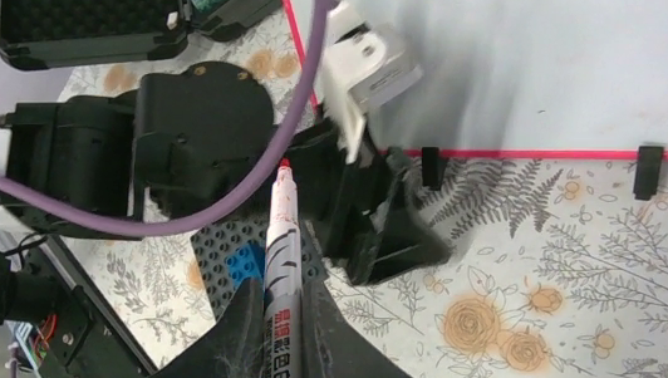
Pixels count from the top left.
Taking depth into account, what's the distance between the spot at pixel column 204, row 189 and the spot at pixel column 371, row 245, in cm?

11.8 cm

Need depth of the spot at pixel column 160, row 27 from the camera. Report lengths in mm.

632 mm

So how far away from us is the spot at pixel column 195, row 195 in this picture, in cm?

29.8 cm

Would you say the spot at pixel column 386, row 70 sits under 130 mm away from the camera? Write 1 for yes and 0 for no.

0

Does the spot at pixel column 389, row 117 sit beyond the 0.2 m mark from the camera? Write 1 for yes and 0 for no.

1

